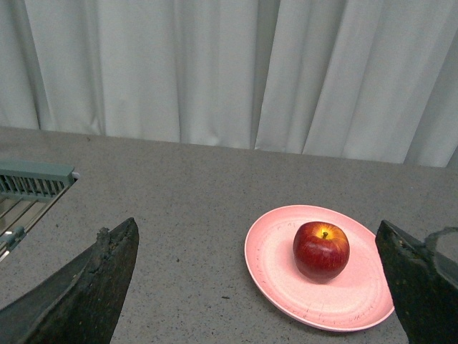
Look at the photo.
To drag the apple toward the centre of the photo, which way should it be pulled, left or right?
Left
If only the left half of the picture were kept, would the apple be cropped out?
Yes
